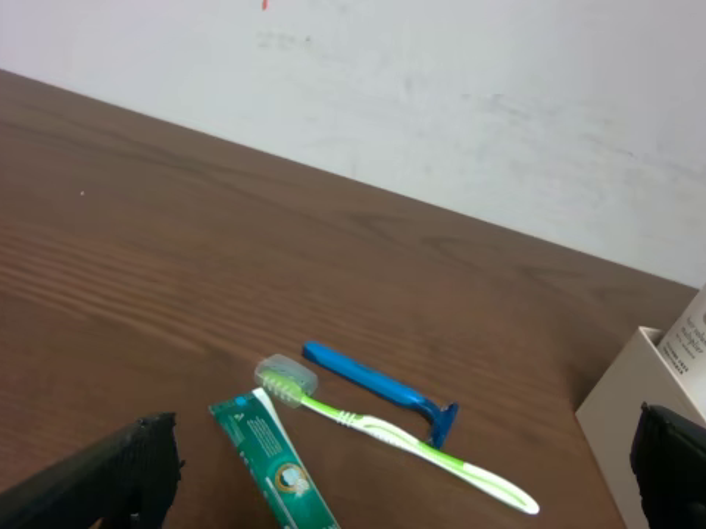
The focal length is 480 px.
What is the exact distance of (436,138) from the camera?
1.882 ft

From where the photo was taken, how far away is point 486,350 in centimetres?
39.5

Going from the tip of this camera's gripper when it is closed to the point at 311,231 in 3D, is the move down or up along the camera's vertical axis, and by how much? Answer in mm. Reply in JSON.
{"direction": "up", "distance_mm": 67}

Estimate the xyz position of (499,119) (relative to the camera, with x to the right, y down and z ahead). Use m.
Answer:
(0.173, -0.171, 0.549)

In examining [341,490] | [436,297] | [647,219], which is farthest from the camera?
[647,219]

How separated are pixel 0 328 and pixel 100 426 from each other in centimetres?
9.8

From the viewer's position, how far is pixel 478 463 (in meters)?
0.298

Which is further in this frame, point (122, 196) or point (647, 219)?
point (647, 219)

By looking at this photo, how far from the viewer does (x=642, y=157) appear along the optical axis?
54.1 centimetres

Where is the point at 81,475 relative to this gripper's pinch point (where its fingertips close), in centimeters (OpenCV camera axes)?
(-4.6, -0.4, -2.4)

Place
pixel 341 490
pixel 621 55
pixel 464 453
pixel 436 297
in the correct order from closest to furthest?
1. pixel 341 490
2. pixel 464 453
3. pixel 436 297
4. pixel 621 55

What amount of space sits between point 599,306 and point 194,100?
0.536m

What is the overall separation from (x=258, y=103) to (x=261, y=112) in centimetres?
1.1

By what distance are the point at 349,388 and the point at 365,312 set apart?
0.291ft

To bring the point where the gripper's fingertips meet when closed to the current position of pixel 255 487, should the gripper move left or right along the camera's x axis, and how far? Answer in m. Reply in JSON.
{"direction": "left", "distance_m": 0.058}

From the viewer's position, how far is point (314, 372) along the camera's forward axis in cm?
32.9

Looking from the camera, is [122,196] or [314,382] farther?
[122,196]

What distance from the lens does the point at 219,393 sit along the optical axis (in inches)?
11.82

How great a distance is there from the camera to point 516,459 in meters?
0.308

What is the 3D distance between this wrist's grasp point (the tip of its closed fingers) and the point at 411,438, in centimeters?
21.1

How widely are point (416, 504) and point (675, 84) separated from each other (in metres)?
0.519

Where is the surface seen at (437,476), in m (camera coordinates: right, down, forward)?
(0.051, 0.128, 0.283)

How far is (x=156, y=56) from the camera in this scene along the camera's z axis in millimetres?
584

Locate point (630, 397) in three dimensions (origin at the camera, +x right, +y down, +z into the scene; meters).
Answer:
(0.185, 0.089, 0.301)

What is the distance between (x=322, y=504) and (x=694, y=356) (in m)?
0.228

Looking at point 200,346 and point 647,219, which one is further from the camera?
point 647,219

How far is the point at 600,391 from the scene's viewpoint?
33.5cm
